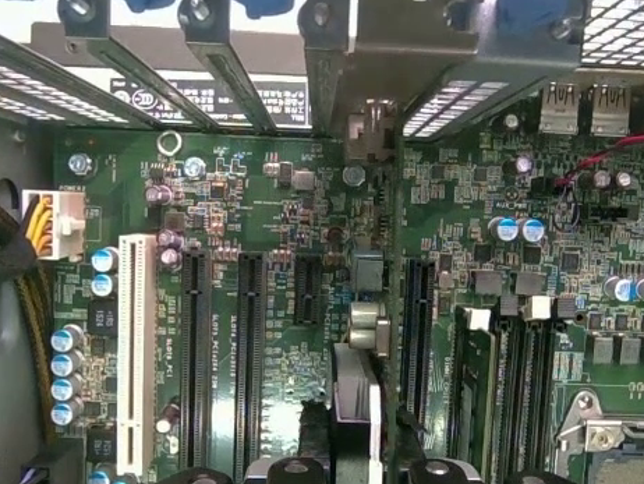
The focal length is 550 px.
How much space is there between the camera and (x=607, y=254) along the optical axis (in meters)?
0.204

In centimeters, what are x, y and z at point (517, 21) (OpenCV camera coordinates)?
(3.2, -3.5, 8.8)

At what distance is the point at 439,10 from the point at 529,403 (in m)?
0.162

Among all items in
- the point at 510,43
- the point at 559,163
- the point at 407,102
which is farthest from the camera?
the point at 559,163

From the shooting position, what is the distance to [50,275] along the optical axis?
0.666 ft

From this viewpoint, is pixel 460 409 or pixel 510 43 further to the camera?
pixel 460 409

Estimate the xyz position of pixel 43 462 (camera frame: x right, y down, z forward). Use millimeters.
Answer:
(-97, 77, 190)

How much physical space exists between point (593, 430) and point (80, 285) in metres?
0.201

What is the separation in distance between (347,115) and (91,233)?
10.7 cm

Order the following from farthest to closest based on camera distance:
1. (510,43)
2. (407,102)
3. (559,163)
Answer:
(559,163)
(407,102)
(510,43)

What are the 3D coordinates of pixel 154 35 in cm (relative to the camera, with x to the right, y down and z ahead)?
(-3.0, -3.7, 9.9)

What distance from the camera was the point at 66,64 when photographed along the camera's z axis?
117 mm

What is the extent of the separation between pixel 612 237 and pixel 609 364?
0.159 feet

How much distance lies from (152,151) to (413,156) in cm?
9.6

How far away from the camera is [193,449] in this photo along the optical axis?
0.206 m

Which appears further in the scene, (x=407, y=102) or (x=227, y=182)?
(x=227, y=182)

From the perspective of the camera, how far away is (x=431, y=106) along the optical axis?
0.138m

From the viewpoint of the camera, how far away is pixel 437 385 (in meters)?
0.206

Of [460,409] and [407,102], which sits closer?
[407,102]

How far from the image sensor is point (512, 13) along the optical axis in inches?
3.41

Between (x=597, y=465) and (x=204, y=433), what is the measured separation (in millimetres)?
152

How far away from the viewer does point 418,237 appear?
0.670 feet

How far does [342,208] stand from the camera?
20.3cm
